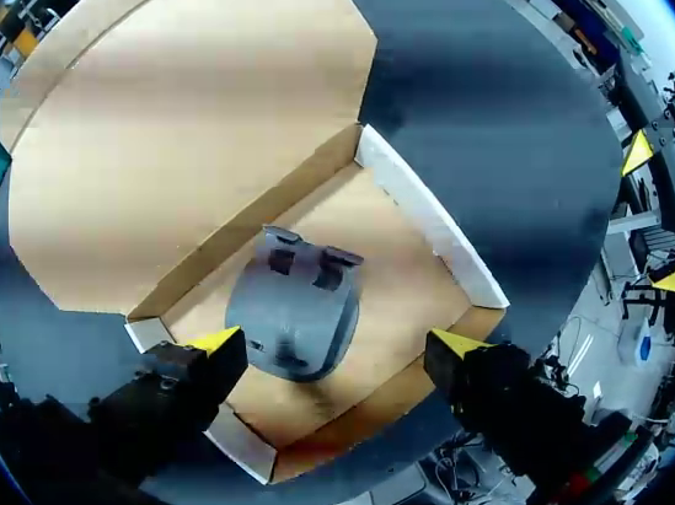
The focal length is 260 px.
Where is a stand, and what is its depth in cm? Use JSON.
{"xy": [295, 317], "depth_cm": 13.7}
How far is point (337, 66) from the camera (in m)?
0.118
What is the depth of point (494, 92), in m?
0.194
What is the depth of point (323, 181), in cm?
16.8
